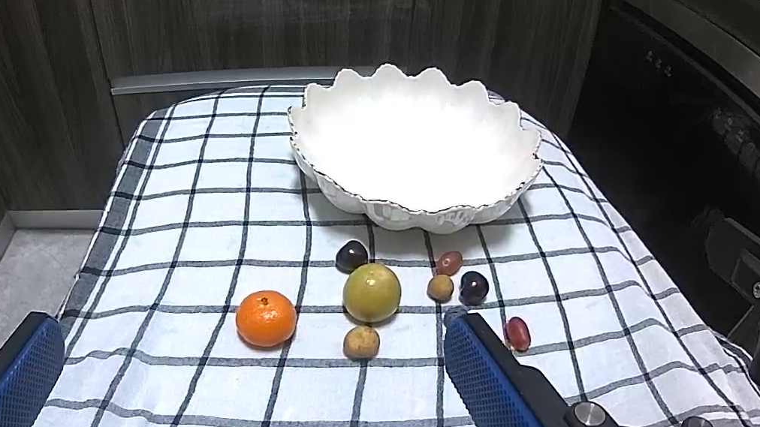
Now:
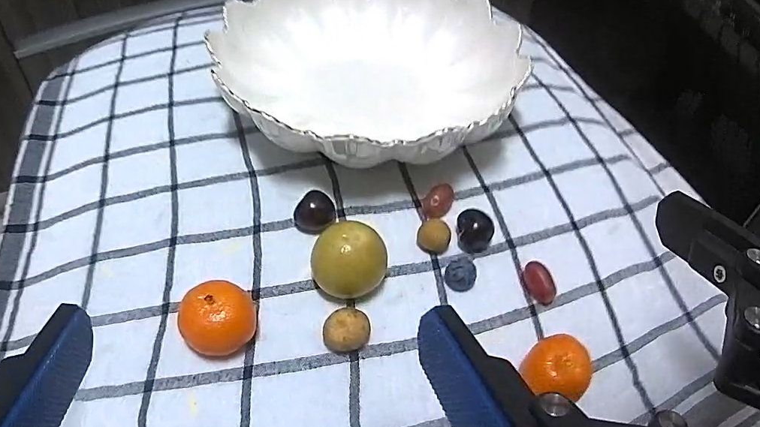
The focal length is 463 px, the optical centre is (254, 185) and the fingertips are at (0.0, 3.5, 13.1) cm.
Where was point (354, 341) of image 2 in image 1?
[366, 351]
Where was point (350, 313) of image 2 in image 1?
[366, 330]
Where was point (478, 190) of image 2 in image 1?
[483, 261]
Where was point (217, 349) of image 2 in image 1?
[262, 340]
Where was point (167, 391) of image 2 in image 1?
[216, 367]
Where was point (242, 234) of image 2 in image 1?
[294, 265]
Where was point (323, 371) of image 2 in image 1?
[338, 370]
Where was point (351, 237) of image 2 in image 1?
[376, 274]
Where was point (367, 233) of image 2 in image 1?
[389, 273]
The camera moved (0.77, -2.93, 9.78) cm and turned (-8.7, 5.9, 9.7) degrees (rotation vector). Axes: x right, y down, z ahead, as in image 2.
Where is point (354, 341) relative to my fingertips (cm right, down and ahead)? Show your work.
Match in image 1: (366, 351)
Lens distortion: small
Without the rotation = (366, 351) rotated by (8.7, -5.9, -9.7) degrees = (332, 257)
Parallax in y = 257 - 341 = -84 px
Pixels from centre = 257 - 185 = 72 px
Depth = (focal length * move down - pixels from centre * move ahead) / parallax = (463 * (-2.93) - 72 * 9.78) / (-84) = (-1356.59 - 704.16) / (-84) = -2060.75 / (-84) = 24.5 cm
Right of the camera: about 5.6 cm
Down from the camera: about 8.7 cm
From the fingertips = (right, down, depth) - fingertips = (5.6, 8.7, 24.5) - (0.0, 3.5, 13.1) = (5.6, 5.2, 11.4) cm
Between the fingers? no
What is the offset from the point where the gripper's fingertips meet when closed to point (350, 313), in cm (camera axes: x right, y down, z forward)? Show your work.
Match in image 1: (366, 330)
Lens distortion: small
Without the rotation = (366, 330) rotated by (8.7, -5.9, -9.7) degrees = (330, 238)
Parallax in y = 238 - 313 = -75 px
Pixels from centre = 238 - 185 = 53 px
Depth = (focal length * move down - pixels from centre * move ahead) / parallax = (463 * (-2.93) - 53 * 9.78) / (-75) = (-1356.59 - 518.34) / (-75) = -1874.93 / (-75) = 25.0 cm
Right of the camera: about 5.4 cm
Down from the camera: about 7.2 cm
From the fingertips = (right, down, depth) - fingertips = (5.4, 7.2, 25.0) - (0.0, 3.5, 13.1) = (5.4, 3.7, 11.9) cm
Between the fingers? no
